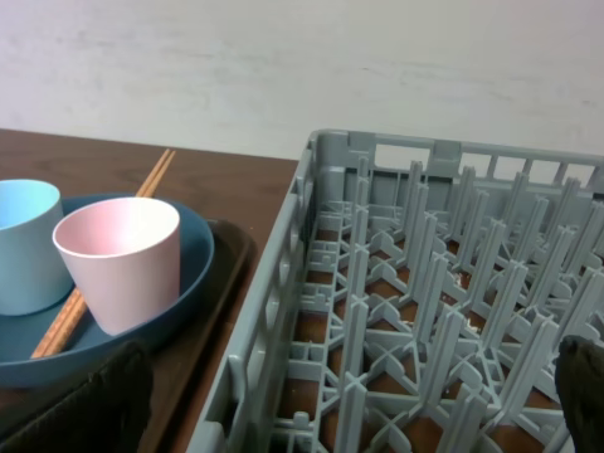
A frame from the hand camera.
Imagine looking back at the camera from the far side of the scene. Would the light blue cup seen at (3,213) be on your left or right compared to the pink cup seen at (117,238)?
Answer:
right
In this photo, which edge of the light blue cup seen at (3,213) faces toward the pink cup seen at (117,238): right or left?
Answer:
right
